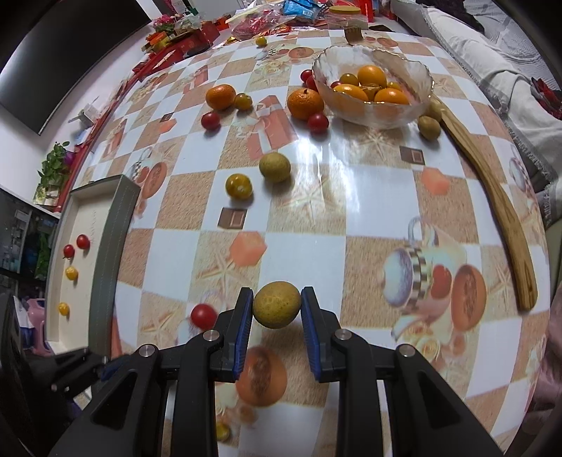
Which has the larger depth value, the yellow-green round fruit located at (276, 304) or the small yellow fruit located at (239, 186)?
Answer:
small yellow fruit
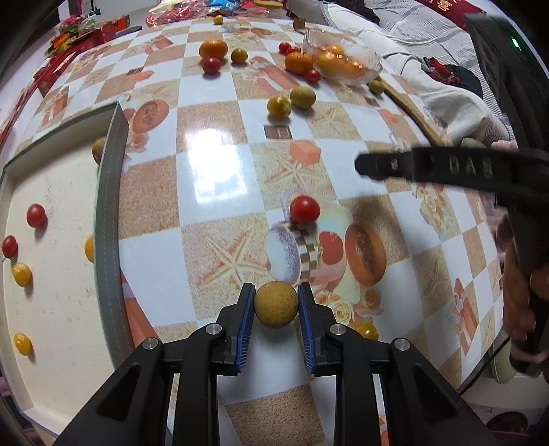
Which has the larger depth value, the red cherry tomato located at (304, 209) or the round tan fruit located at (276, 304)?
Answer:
red cherry tomato
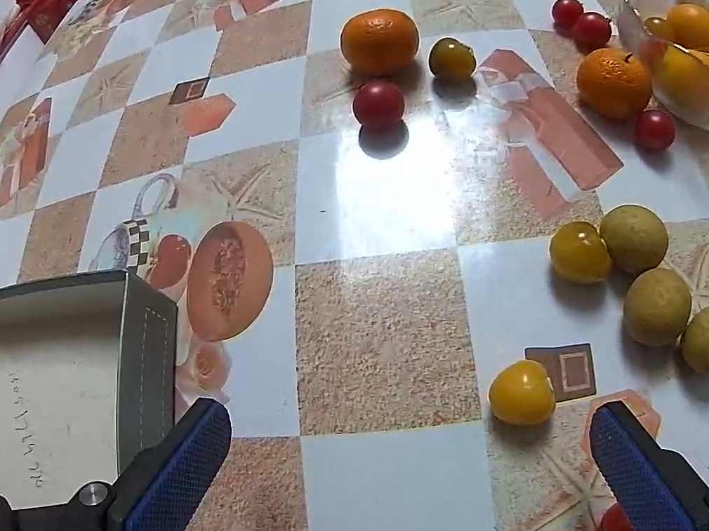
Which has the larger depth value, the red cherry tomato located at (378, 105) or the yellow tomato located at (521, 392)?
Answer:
red cherry tomato
